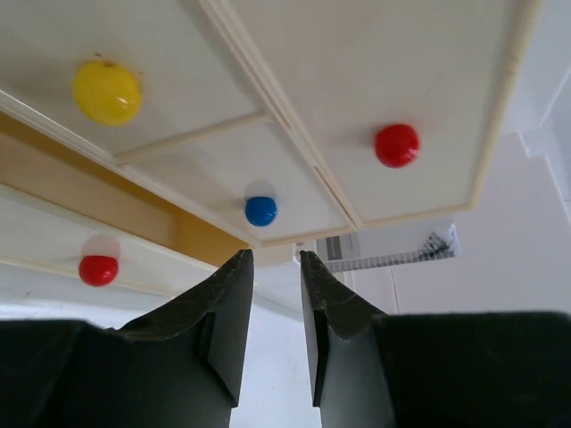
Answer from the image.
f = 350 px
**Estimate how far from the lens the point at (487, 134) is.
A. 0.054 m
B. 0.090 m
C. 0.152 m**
C

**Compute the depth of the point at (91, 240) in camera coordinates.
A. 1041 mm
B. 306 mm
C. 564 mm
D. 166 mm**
D

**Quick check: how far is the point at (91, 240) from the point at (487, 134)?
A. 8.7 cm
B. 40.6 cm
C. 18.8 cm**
C

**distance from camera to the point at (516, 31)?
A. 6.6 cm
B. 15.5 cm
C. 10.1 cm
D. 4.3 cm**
C

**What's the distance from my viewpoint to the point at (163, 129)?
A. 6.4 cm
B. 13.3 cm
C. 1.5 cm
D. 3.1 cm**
B

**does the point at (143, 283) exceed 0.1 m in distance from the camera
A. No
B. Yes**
B

